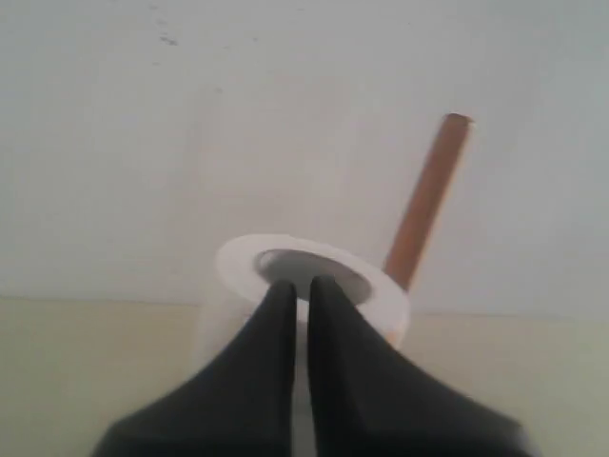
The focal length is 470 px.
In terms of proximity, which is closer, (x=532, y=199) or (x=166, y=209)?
(x=166, y=209)

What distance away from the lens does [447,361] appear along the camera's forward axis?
0.651 m

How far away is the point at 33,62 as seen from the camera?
1.534 feet

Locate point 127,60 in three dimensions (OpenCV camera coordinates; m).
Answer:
(-0.184, -0.155, 0.497)

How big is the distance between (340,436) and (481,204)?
2.385ft

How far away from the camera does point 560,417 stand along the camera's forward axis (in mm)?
588

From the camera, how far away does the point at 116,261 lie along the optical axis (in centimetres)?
56.3

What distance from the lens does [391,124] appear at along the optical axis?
0.632 m

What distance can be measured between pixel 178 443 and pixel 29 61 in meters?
0.517

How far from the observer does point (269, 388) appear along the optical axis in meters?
0.066

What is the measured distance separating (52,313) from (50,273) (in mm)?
45

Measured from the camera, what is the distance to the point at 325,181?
0.626 metres

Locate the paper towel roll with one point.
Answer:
(381,305)

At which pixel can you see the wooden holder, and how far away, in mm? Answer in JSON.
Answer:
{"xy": [428, 200], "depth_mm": 347}

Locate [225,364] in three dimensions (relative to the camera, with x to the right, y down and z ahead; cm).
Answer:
(-1.2, 2.5, 7.5)

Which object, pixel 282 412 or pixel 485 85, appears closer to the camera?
pixel 282 412

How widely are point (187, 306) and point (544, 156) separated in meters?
0.585

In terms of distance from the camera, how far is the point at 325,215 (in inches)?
25.36

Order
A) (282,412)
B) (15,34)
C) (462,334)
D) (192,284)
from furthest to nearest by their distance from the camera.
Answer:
1. (462,334)
2. (192,284)
3. (15,34)
4. (282,412)
